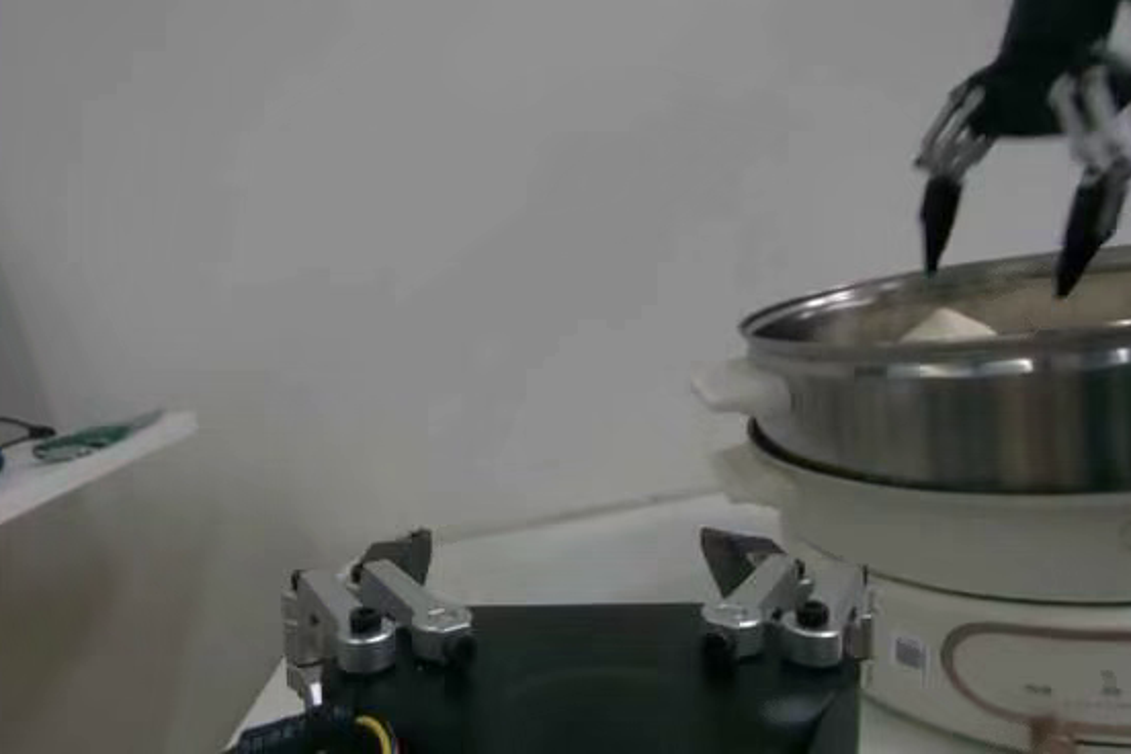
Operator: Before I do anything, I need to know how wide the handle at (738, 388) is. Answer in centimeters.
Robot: 5.7 centimeters
